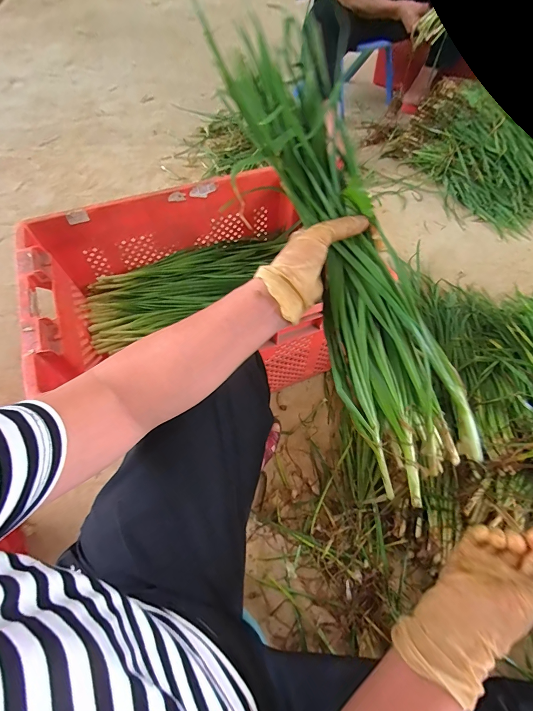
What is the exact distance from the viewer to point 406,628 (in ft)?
0.97

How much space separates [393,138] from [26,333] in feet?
5.04

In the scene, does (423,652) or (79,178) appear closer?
(423,652)

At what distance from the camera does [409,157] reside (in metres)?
1.34

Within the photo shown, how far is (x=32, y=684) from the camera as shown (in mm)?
165

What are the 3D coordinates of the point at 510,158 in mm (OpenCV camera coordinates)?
(813, -657, 1126)

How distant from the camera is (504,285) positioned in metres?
1.01

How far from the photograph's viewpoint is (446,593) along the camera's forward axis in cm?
30.3

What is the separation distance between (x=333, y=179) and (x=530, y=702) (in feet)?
2.28

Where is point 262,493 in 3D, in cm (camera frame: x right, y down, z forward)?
(-0.8, 28.5, 69.4)

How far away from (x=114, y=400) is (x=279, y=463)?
49.0 cm

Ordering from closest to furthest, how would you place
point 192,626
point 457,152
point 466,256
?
1. point 192,626
2. point 466,256
3. point 457,152

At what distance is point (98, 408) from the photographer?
0.29 m

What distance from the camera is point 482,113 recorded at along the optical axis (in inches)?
45.19

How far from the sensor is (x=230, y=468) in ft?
1.20

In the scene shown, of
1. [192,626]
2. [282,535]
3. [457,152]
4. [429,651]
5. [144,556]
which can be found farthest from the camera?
[457,152]

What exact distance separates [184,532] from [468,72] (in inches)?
73.39

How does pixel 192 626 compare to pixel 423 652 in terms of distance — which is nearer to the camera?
pixel 423 652

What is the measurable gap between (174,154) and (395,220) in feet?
2.96

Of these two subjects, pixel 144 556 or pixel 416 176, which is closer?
pixel 144 556

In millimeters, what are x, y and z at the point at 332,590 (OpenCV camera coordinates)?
(119, 423, 603)

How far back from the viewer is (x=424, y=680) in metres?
0.27

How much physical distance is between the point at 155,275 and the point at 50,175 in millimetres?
850
